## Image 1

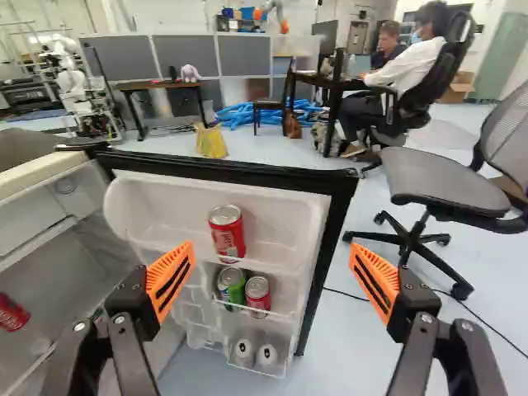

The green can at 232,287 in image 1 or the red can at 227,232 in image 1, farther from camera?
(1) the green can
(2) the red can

1

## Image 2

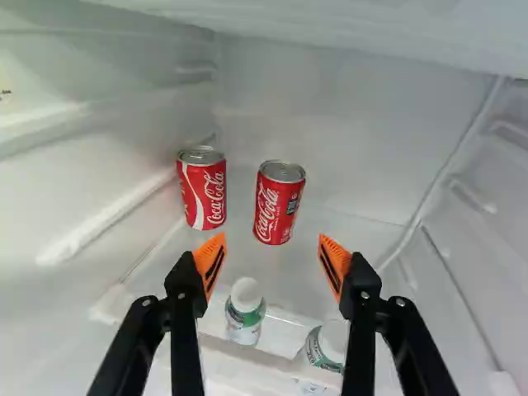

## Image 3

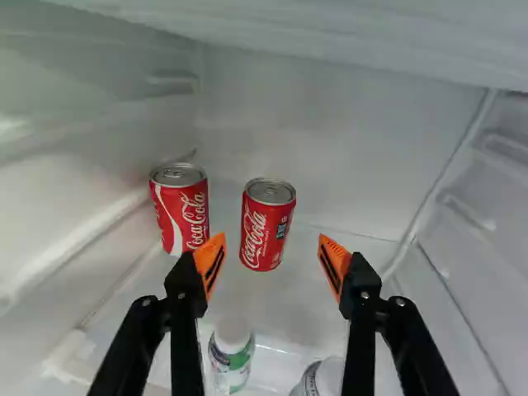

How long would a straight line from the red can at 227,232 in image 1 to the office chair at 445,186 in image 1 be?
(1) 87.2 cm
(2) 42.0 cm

1

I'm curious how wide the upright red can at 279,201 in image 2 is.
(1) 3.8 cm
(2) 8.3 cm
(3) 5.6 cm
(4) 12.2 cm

3

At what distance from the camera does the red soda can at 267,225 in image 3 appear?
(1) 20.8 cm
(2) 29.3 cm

1

